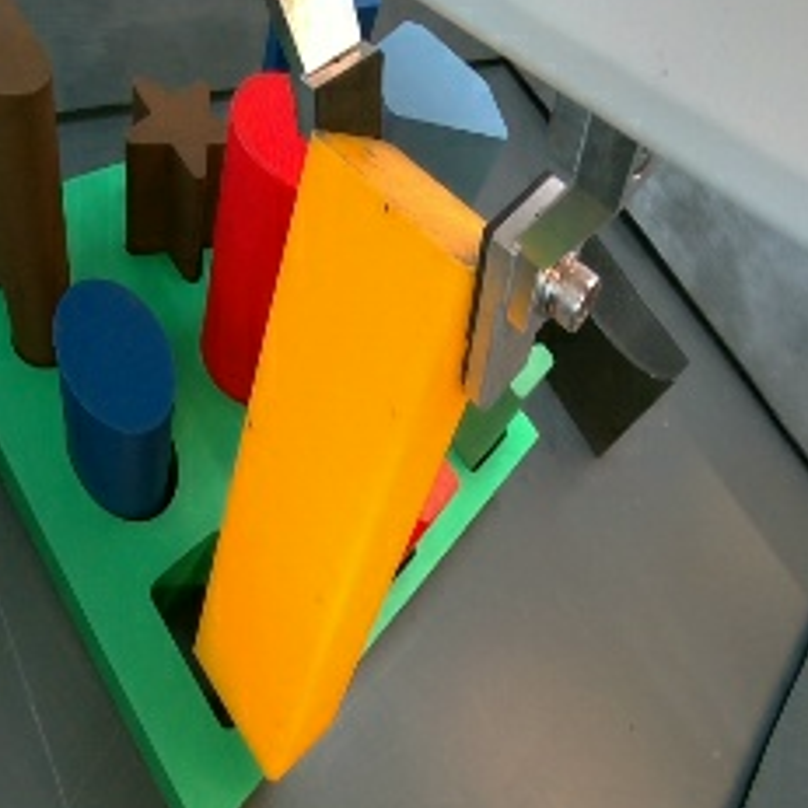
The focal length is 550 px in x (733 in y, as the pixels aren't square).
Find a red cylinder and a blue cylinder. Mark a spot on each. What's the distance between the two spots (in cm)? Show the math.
Red cylinder: pixel (264, 145), depth ≈ 19.5 cm
Blue cylinder: pixel (117, 362), depth ≈ 19.3 cm
Offset in the image plane ≈ 7.8 cm
Depth offset = 19.5 − 19.3 = 0.2 cm
Total distance = √(offset in the image plane² + depth offset²) = √(7.8² + 0.2²) = 7.8 cm
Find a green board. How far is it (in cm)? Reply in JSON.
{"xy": [106, 571], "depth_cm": 21.1}
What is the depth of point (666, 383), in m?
0.356
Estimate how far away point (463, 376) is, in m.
0.131
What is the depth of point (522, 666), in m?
0.312
